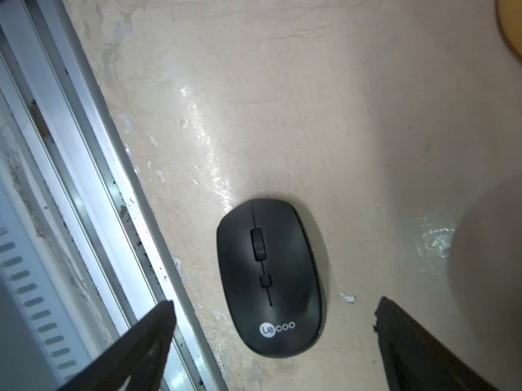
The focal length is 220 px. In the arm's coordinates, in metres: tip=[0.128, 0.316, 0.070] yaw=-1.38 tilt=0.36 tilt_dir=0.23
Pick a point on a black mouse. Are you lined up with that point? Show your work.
Black mouse: pixel (268, 273)
Spot straight below the gripper: (276, 282)
Error right in the picture ≈ -0.005 m
Error up in the picture ≈ 0.004 m
Picture right, in the arm's axes = (cos(yaw), sin(yaw)) = (cos(-1.38), sin(-1.38)) = (0.190, -0.982)
Picture up, in the arm's axes = (-sin(yaw), cos(yaw)) = (0.982, 0.190)
Move = error right × picture right + error up × picture up = -0.005 × (0.190, -0.982) + 0.004 × (0.982, 0.190) = (0.003, 0.006) m
Target = tip + move = (0.128, 0.316) + (0.003, 0.006) = (0.131, 0.322) m
Length of the move = √(0.003² + 0.006²) = 0.007 m
Lined up (within 0.02 m)? 0.007 < 0.02, so yes
